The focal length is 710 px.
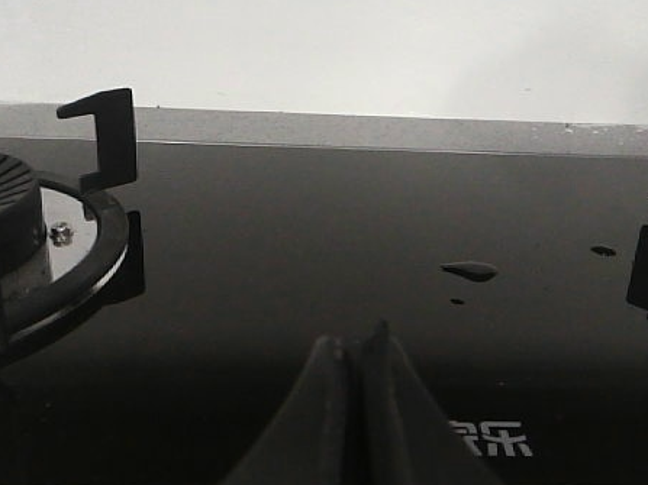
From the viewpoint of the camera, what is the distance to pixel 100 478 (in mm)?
218

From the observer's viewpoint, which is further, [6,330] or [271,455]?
[6,330]

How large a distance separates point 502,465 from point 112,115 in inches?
9.67

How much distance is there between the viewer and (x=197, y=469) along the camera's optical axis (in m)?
0.222

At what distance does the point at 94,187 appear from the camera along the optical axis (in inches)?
14.53

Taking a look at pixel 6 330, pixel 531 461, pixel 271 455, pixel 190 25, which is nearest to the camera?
pixel 271 455

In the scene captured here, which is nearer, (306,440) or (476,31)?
(306,440)

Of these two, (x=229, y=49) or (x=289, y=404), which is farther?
(x=229, y=49)

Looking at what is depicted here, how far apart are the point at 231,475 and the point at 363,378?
0.028 metres

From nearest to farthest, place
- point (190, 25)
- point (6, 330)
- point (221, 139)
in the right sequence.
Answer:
point (6, 330), point (221, 139), point (190, 25)

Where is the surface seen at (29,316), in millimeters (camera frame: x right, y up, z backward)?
(-109, -27, -275)

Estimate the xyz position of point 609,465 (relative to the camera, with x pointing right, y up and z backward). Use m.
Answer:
(0.089, -0.069, -0.226)

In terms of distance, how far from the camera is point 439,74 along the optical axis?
1.777ft

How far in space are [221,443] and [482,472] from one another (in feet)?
0.546

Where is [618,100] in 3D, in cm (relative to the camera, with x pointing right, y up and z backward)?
(23.4, 11.3, -55.4)

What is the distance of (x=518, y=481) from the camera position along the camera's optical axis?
0.219m

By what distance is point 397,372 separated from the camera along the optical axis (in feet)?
0.327

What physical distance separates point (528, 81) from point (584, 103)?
2.01 inches

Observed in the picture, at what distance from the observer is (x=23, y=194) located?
1.009 ft

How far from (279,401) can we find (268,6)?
35.0 centimetres

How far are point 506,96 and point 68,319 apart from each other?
0.385 metres

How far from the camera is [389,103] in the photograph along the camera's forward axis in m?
0.552

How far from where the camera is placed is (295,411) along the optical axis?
90 millimetres
